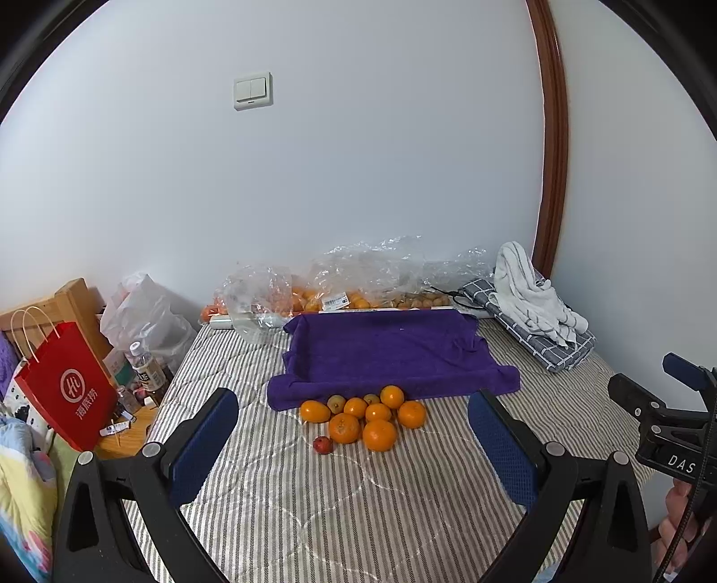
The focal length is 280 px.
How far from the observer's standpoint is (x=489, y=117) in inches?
20.40

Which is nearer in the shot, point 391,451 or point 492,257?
point 391,451

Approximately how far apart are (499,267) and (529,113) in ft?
1.546

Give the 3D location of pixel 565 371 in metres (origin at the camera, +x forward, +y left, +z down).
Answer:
(0.419, -0.417, 0.120)

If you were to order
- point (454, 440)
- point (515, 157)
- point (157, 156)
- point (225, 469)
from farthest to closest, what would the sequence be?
point (515, 157), point (157, 156), point (454, 440), point (225, 469)

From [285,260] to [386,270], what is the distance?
0.245 m

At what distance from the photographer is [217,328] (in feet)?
1.861

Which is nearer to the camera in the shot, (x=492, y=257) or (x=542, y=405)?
(x=542, y=405)

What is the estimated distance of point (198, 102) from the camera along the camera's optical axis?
42.6 centimetres

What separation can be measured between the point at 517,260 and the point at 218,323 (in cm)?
68.6

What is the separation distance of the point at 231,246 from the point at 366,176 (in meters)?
0.365

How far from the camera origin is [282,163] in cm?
54.2

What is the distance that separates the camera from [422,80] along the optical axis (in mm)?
464

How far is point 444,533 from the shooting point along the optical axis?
212 mm

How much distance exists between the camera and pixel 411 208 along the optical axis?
24.82 inches

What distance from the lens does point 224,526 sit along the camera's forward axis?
212 millimetres

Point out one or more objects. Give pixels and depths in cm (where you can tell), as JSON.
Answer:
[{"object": "purple towel", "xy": [385, 354], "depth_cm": 49.3}, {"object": "small red fruit", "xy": [322, 445], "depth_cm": 31.1}, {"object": "red paper bag", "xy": [66, 385]}, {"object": "folded checked cloth", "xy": [533, 310], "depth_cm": 48.8}]

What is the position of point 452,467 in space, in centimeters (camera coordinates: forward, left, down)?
(29.0, -12.2, 19.5)
